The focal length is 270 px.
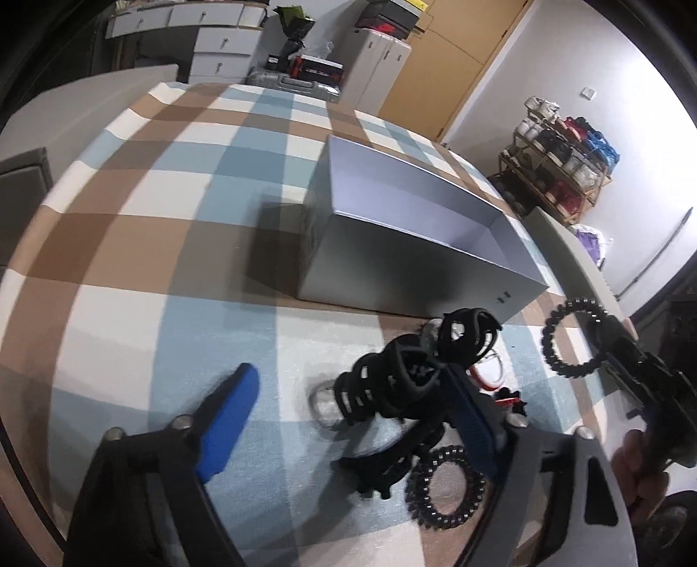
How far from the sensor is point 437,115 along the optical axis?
1890mm

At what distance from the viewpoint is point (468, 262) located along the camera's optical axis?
0.140 meters

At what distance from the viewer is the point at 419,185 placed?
201 millimetres

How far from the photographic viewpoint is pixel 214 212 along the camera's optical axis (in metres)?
0.169

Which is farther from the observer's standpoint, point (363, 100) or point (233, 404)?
point (363, 100)

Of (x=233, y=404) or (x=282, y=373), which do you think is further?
(x=282, y=373)

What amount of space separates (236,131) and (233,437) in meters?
0.310

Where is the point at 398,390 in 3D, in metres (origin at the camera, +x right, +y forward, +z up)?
(0.020, 0.100, -0.037)

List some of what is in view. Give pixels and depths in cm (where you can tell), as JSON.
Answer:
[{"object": "red-and-white bangle", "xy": [488, 371]}, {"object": "checked cloth", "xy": [174, 196], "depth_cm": 16.2}, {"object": "clear ring", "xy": [323, 401]}, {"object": "open grey box", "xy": [392, 253], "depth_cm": 13.0}, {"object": "shoe rack", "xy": [562, 175], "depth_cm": 104.4}]

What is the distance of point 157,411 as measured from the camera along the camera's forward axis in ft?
0.294

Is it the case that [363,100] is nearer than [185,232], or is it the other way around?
[185,232]

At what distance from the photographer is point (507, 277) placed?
0.509 feet

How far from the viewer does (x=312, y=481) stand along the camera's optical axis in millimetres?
101

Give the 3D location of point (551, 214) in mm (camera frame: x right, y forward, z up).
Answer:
(1186, 1190, 487)

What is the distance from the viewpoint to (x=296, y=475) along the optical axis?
10.0 centimetres

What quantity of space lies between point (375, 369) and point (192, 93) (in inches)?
19.06

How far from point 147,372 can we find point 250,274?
83 mm

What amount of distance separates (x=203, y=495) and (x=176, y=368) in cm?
8.0
